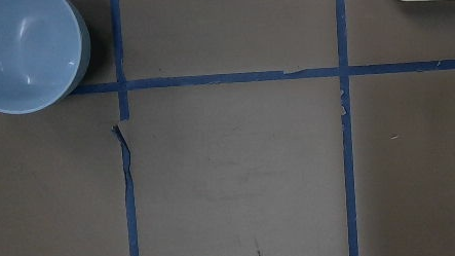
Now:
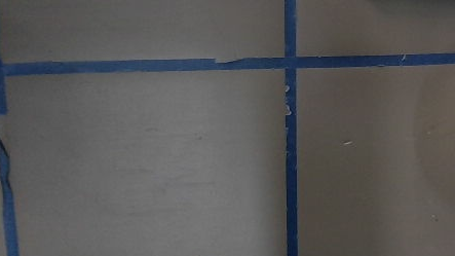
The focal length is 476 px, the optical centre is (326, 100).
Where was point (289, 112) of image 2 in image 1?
[344, 112]
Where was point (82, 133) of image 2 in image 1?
[184, 133]
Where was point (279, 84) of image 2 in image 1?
[335, 89]
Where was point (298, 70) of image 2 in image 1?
[350, 77]
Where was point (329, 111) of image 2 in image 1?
[377, 110]
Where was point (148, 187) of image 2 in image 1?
[234, 176]
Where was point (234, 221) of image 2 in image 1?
[302, 205]
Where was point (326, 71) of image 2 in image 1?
[373, 77]
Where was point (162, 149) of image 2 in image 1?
[244, 145]
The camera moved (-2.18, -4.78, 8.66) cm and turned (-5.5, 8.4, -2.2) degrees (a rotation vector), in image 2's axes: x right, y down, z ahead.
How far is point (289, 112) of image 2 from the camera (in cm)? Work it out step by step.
Match in image 1: (344, 112)
Lens distortion: small
With the camera's turn undone = (344, 112) rotated by (5.5, -8.4, 2.2) degrees = (274, 65)
Disparity in y = 65 - 112 = -47 px
Pixels from centre = 65 - 100 = -35 px
Depth = (focal length * move down - pixels from centre * move ahead) / disparity = (476 * (-4.78) - (-35) * 8.66) / (-47) = (-2275.28 - (-303.1)) / (-47) = -1972.18 / (-47) = 42.0 cm
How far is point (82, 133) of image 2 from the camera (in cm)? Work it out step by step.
Match in image 1: (184, 133)
Lens distortion: small
With the camera's turn undone = (184, 133) rotated by (5.5, -8.4, 2.2) degrees = (104, 81)
Disparity in y = 81 - 133 = -52 px
Pixels from centre = 81 - 100 = -19 px
Depth = (focal length * move down - pixels from centre * move ahead) / disparity = (476 * (-4.78) - (-19) * 8.66) / (-52) = (-2275.28 - (-164.54)) / (-52) = -2110.74 / (-52) = 40.6 cm
